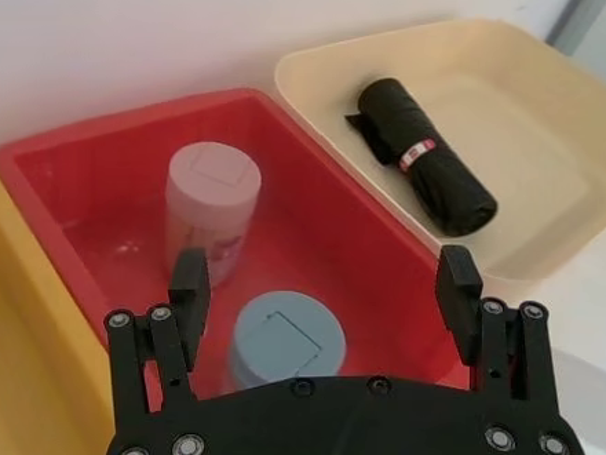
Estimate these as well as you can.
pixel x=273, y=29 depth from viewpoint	426 mm
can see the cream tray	yes
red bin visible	yes
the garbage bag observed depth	429 mm
